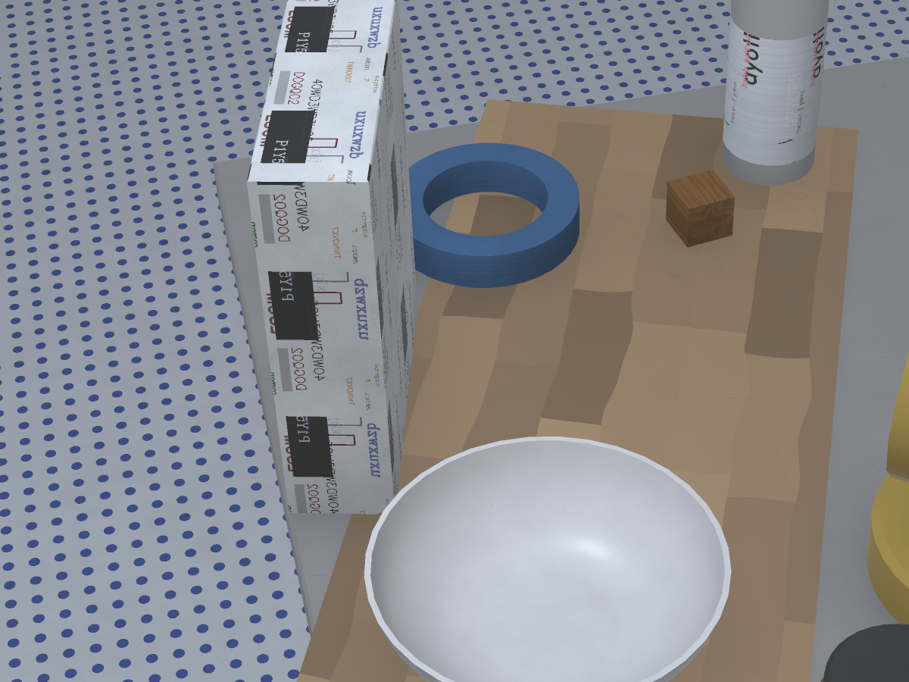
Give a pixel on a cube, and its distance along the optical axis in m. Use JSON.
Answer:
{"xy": [700, 208], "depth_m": 1.219}

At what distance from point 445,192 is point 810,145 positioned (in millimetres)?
229

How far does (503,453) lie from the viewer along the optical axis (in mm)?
1042

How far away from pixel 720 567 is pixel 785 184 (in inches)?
14.74

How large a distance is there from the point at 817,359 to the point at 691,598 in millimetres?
217

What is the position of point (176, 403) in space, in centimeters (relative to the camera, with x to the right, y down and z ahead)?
(-32.8, 7.4, 242.0)

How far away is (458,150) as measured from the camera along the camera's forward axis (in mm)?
1279

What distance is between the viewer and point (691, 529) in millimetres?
1010

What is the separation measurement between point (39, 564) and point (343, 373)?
1.302 metres

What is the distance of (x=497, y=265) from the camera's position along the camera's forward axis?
1203mm

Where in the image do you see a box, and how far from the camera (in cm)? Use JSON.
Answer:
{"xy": [336, 252], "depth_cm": 96.1}

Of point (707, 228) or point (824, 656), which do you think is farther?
point (707, 228)

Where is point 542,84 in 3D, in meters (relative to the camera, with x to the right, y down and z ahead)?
(0.125, -0.363, 2.900)

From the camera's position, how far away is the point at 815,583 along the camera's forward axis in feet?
3.371

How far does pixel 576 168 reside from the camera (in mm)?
1301

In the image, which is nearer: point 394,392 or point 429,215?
point 394,392

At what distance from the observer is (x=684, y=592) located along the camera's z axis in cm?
100.0

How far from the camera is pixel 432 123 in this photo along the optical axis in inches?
111.68

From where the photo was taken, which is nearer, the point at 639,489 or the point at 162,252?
the point at 639,489
